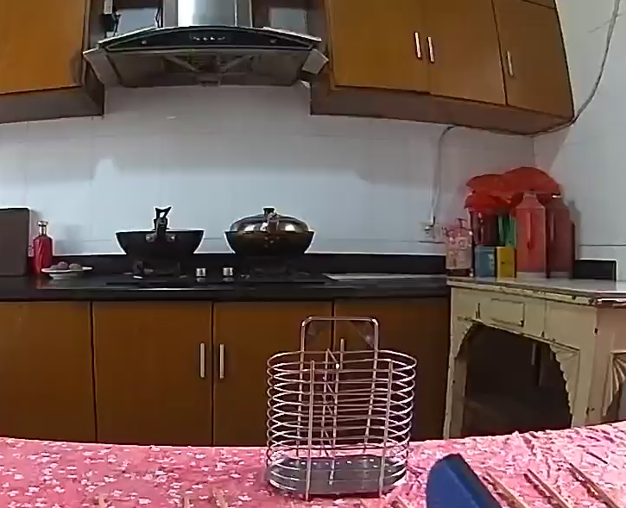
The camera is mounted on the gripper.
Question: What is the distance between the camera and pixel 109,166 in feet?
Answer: 6.8 ft

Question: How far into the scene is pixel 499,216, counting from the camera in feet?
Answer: 7.3 ft

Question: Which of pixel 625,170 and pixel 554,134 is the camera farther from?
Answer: Pixel 554,134

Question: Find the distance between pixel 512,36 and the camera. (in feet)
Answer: 6.7 ft

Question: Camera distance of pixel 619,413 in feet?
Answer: 5.9 ft

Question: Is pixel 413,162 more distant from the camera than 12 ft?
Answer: No

